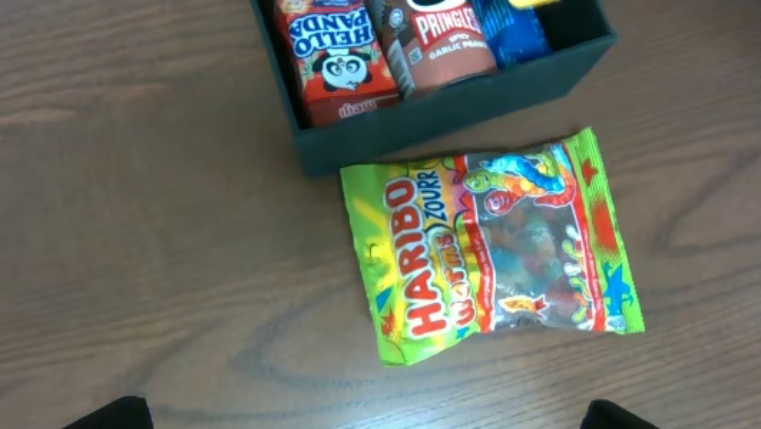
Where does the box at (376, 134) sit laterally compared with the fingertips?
Right: 0.8 cm
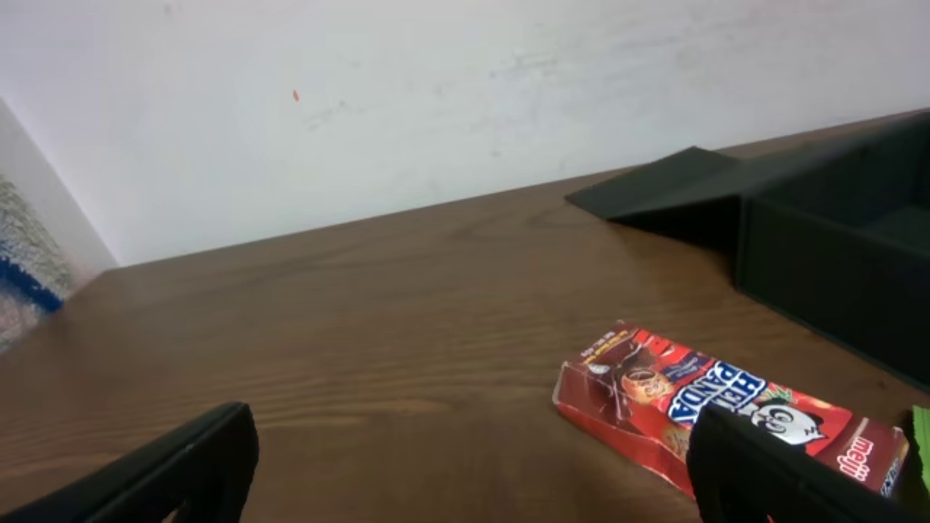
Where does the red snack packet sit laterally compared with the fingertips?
Right: 8.6 cm
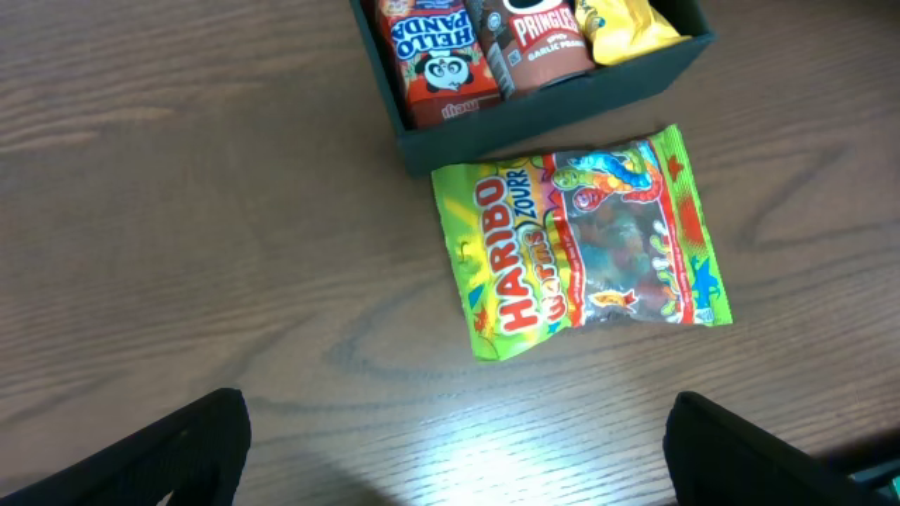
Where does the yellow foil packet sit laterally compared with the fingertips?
Right: 10.4 cm
